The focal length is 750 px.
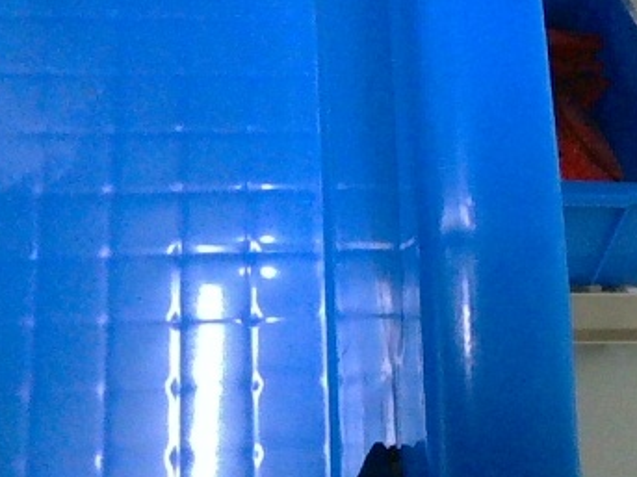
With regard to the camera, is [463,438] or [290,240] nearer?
[463,438]

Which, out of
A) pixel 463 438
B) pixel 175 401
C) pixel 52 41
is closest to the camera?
pixel 463 438

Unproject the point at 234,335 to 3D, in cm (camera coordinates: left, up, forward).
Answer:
(2.5, -3.0, 23.2)

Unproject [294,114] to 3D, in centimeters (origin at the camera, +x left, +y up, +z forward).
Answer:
(0.7, 4.1, 25.7)

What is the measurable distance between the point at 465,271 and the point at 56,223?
195mm

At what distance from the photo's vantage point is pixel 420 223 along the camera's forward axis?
78mm

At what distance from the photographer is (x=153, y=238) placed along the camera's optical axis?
243 millimetres

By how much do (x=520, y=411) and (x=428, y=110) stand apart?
0.109ft

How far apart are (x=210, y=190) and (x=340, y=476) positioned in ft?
0.328

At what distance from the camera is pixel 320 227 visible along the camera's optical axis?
24.5 centimetres

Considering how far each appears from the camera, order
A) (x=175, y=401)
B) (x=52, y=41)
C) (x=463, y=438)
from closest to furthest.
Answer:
(x=463, y=438), (x=175, y=401), (x=52, y=41)

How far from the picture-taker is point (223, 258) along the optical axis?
0.240m

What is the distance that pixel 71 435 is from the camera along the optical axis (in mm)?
224

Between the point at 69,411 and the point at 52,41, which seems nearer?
the point at 69,411

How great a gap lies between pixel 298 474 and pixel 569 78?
91.4 cm

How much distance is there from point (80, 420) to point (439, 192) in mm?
179

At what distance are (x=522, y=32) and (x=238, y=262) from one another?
0.167 m

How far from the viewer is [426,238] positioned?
0.078 metres

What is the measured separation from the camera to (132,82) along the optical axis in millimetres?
263

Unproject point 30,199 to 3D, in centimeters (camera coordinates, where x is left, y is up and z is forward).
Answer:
(8.9, 1.2, 24.8)

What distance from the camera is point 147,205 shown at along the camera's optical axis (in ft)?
0.810

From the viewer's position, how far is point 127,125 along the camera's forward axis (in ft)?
0.844
